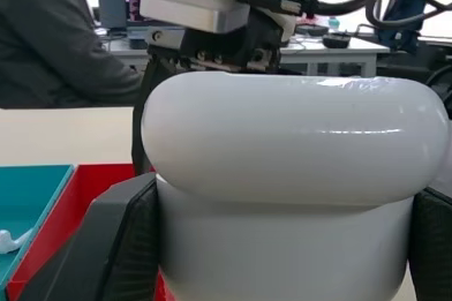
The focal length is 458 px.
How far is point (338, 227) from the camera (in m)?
0.084
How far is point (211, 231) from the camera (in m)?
0.086
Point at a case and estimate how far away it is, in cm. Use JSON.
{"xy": [292, 194], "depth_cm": 7.7}
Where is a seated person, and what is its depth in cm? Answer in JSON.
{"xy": [44, 20], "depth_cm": 94.3}
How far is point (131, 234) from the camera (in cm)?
7.7
